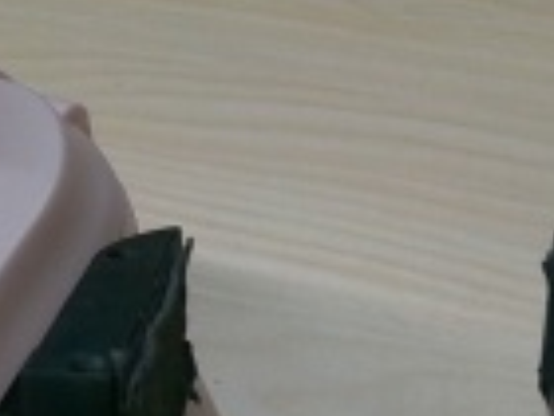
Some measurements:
> Tell me the distance from the viewpoint to pixel (468, 223).
289 millimetres
> What's the length of the vector from pixel (544, 65) to pixel (318, 394)?
161 millimetres
> From the camera, how far is pixel (544, 65)?
332 millimetres
> What distance is pixel (318, 394) from the camera at?
259 millimetres
> Which one is more distant from the lens: pixel (318, 322) or pixel (168, 314)?
Pixel (318, 322)
